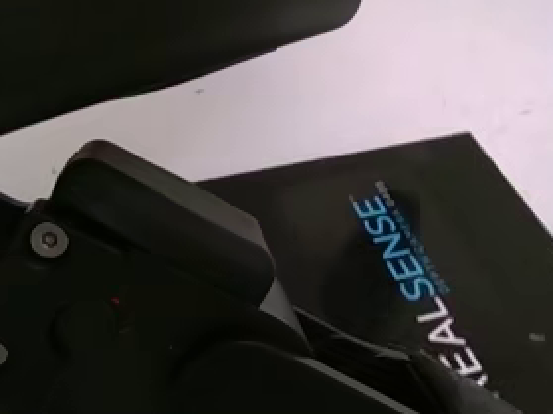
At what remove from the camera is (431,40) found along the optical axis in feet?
0.943

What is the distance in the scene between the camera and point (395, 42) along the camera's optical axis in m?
0.285

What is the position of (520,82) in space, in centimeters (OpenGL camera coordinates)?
(8.7, 4.5, -27.5)

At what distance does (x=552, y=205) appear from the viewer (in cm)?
23.7

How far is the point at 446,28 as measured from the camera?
292 mm

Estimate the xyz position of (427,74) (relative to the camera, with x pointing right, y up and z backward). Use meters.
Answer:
(0.054, 0.047, -0.274)

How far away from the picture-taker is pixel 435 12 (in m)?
0.299

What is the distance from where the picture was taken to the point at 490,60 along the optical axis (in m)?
0.281

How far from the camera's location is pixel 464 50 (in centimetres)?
28.4

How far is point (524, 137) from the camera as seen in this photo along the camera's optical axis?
256mm

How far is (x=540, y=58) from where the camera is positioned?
11.19 inches
